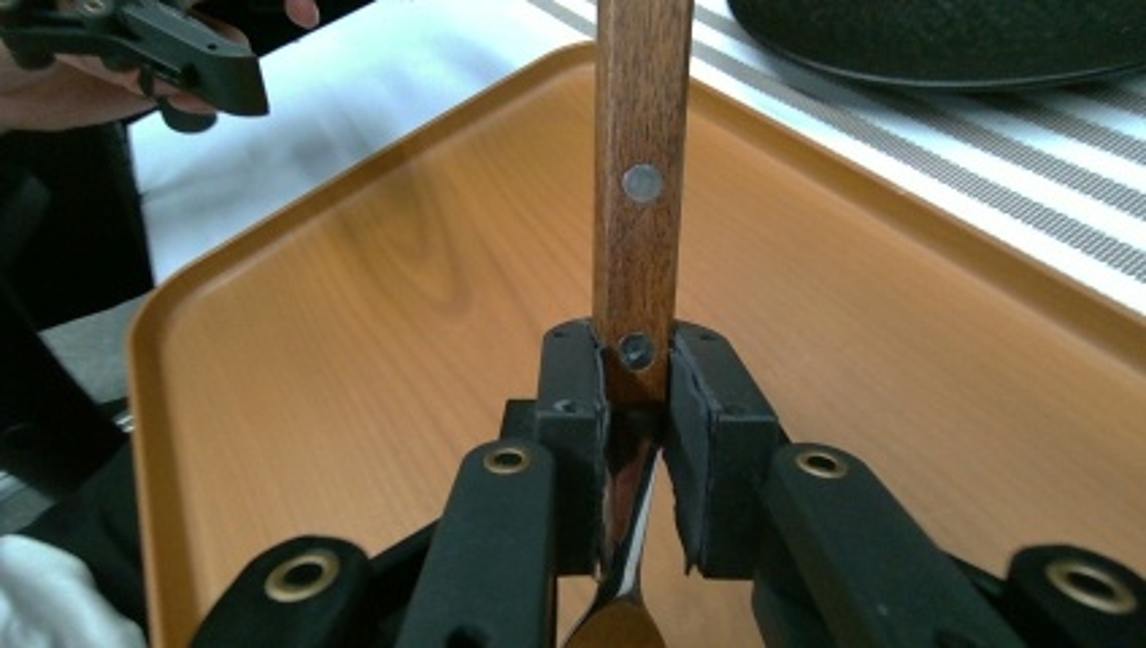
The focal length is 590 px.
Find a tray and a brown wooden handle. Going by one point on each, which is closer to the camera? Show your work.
Tray: pixel (336, 346), depth ~ 23.4 cm
Brown wooden handle: pixel (625, 141), depth ~ 7.8 cm
Depths: 7.8 < 23.4
Answer: brown wooden handle
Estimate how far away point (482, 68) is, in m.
0.34
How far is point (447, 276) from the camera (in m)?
0.24
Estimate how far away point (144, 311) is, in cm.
26.1
